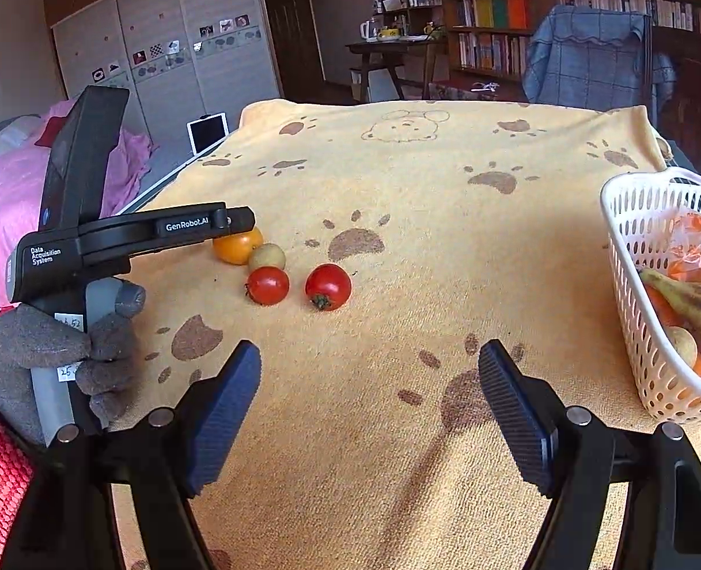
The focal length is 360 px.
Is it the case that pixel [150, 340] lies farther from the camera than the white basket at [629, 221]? yes
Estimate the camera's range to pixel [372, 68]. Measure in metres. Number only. 2.76
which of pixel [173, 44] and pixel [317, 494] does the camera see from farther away pixel [173, 44]
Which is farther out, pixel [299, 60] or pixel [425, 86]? pixel [299, 60]
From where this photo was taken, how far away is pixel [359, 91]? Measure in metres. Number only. 3.10
